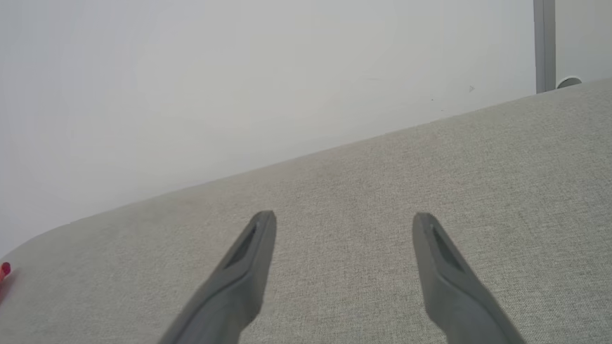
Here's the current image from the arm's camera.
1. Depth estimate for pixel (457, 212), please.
26.2cm or so.
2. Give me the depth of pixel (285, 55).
Maybe 55.5cm.
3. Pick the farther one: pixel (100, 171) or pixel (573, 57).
Pixel (100, 171), by depth.
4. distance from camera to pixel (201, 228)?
About 39.2cm.
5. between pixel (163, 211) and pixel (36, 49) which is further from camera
It would be pixel (36, 49).
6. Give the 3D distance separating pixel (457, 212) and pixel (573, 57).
Straight line: 52.6cm.
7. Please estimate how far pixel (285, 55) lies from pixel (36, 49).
Around 40.0cm.
